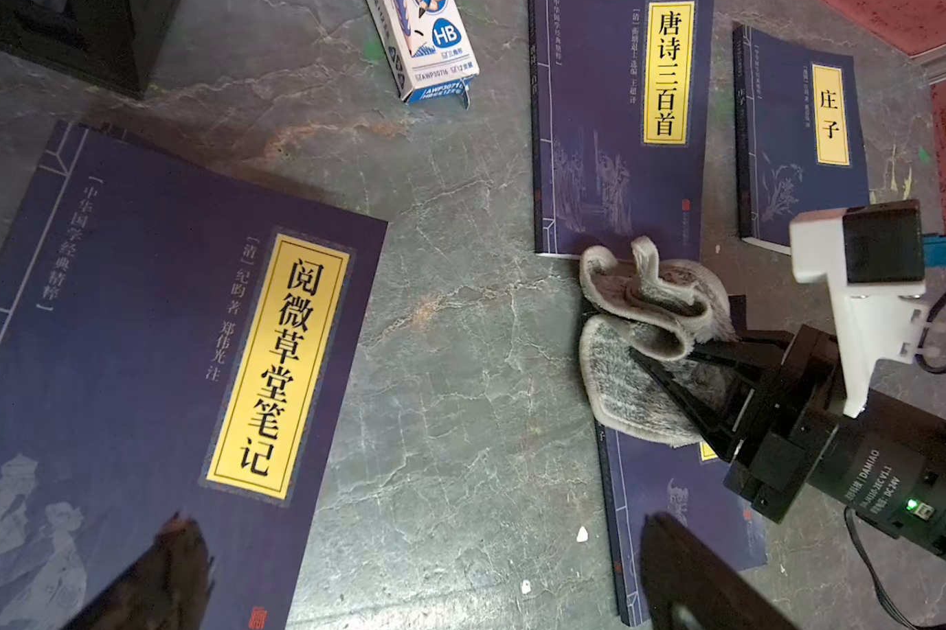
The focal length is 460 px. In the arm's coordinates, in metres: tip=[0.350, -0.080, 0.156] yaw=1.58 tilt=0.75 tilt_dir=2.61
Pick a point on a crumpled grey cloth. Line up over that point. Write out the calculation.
Crumpled grey cloth: at (620, 361)
Spot straight below the gripper: (319, 454)
Error right in the image ≈ 0.203 m
Error up in the image ≈ 0.031 m
Image right, in the arm's axes = (cos(yaw), sin(yaw)) = (cos(1.58), sin(1.58)) = (-0.009, 1.000)
Image up, in the arm's axes = (-sin(yaw), cos(yaw)) = (-1.000, -0.009)
Move = error right × image right + error up × image up = 0.203 × (-0.009, 1.000) + 0.031 × (-1.000, -0.009) = (-0.033, 0.203) m
Target = tip + move = (0.350, -0.080) + (-0.033, 0.203) = (0.317, 0.123) m
Length of the move = √((-0.033)² + 0.203²) = 0.206 m
Lined up already (within 0.02 m)? 0.206 ≥ 0.02, so no
